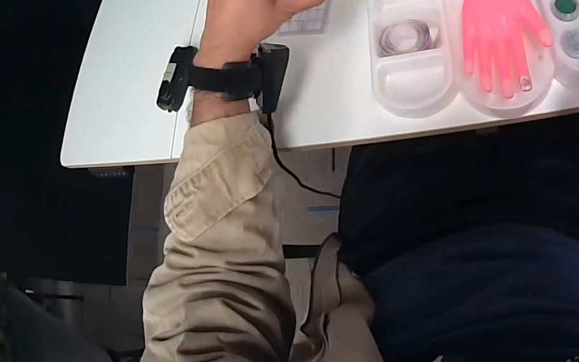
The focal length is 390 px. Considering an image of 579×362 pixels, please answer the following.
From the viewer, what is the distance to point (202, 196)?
359mm

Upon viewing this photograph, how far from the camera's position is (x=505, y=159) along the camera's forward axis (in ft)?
1.372

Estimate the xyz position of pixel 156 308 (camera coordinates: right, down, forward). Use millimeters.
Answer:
(-137, 136, 371)

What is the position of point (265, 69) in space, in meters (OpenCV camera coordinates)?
(-0.026, -0.113, 0.388)

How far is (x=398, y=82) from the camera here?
40.3 cm

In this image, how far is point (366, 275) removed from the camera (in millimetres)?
436

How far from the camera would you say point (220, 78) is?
1.151ft

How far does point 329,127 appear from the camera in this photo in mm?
456

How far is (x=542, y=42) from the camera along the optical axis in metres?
0.289

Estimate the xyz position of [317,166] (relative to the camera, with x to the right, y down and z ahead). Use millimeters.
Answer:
(94, -50, 1303)

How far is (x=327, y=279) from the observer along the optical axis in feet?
1.486

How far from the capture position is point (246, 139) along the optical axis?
373mm

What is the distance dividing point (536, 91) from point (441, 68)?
0.352ft

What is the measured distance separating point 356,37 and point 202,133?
0.785 ft
